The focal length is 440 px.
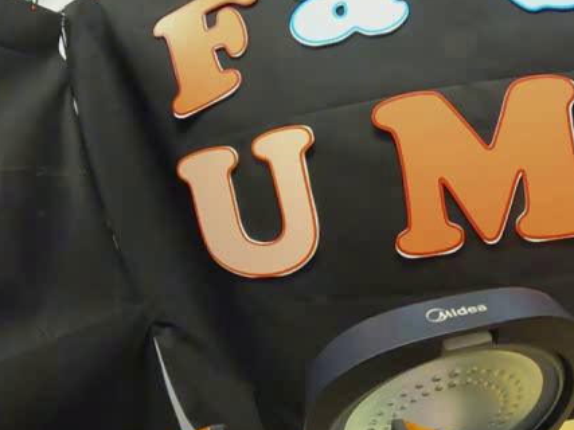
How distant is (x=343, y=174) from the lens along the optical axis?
0.783 meters

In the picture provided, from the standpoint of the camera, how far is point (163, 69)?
954mm

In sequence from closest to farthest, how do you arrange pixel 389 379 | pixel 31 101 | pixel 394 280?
1. pixel 389 379
2. pixel 394 280
3. pixel 31 101

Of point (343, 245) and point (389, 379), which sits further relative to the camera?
point (343, 245)

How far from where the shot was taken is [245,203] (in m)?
0.903

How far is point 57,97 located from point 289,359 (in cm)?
95.6

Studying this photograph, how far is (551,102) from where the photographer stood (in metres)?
0.605

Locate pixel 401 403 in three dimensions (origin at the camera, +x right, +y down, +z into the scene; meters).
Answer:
(0.087, 0.162, 0.288)

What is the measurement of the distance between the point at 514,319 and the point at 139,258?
3.152 ft

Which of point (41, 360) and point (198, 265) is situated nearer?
point (41, 360)

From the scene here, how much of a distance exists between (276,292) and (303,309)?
0.240ft

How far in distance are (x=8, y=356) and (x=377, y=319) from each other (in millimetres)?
707

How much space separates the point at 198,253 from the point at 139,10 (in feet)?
2.444

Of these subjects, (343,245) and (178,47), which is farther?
(178,47)

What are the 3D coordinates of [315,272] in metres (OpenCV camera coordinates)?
(0.056, 0.129, 0.843)

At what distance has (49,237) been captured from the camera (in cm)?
83.6

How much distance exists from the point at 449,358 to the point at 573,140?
56.0cm

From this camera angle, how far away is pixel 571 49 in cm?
58.6

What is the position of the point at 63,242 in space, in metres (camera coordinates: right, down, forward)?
(-0.503, 0.063, 0.872)

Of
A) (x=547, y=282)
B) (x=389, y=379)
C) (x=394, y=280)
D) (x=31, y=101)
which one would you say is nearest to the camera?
(x=389, y=379)

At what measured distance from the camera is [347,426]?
11.35 inches

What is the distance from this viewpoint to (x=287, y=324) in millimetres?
906

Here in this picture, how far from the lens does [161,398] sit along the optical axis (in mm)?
1016
